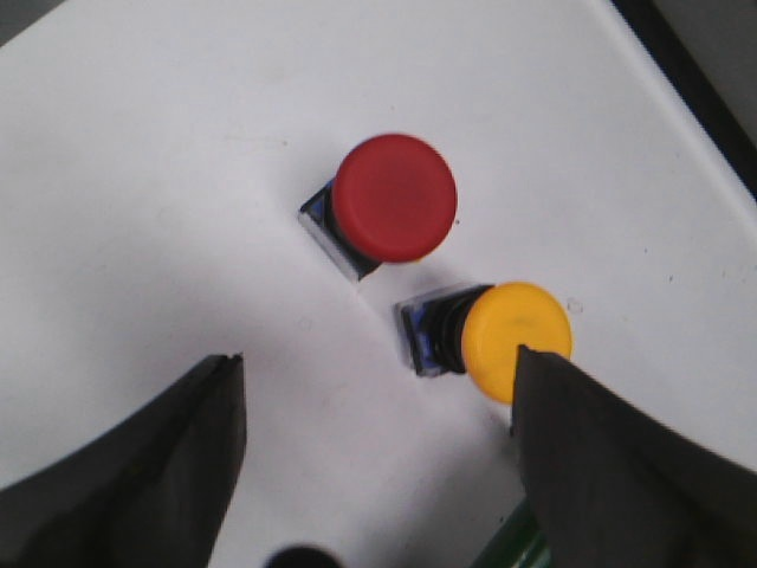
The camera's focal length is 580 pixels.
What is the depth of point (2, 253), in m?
0.210
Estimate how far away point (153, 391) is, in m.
0.222
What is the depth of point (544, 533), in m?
0.100
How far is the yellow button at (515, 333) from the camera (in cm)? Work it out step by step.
Real size ≈ 3.8 cm
Edges: (468, 372), (555, 301)
Size in the image = √((555 − 468)² + (372 − 301)²) = 112 px
Depth = focal length × real size / size in the image = 580 × 3.8 / 112 = 19.7 cm
